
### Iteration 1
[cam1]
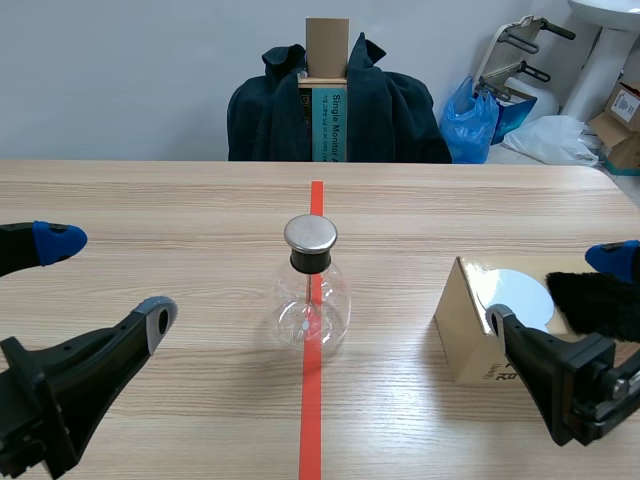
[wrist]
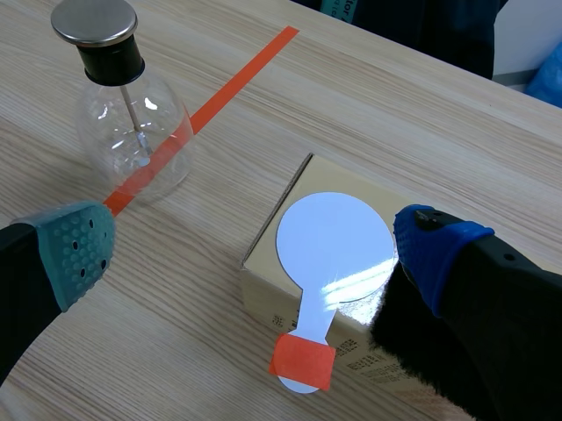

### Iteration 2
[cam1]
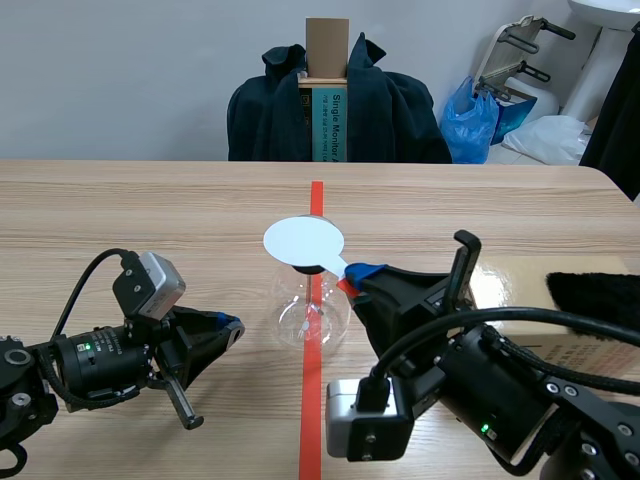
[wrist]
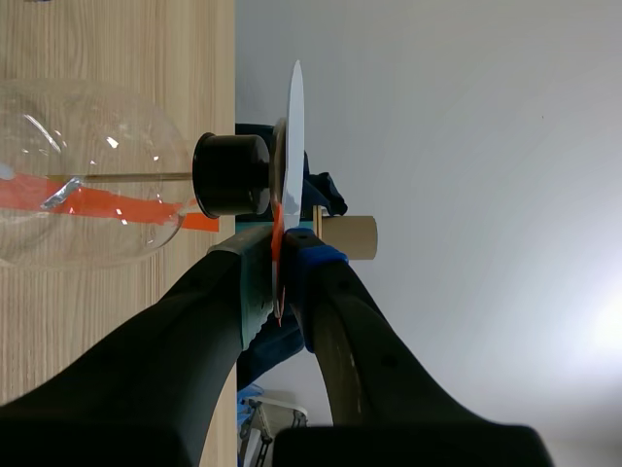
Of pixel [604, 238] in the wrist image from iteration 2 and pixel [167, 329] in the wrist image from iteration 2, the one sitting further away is pixel [604, 238] in the wrist image from iteration 2.
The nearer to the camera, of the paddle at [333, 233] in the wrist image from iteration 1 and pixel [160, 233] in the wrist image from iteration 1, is the paddle at [333, 233] in the wrist image from iteration 1.
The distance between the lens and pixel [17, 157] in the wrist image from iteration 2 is 162 millimetres.
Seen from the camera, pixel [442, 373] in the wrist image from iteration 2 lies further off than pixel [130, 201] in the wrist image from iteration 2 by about 1629 millimetres.
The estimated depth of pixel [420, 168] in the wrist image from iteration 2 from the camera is 1110 millimetres.
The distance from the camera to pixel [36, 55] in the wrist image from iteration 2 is 219 millimetres.
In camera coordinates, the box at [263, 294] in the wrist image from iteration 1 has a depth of 207 millimetres.
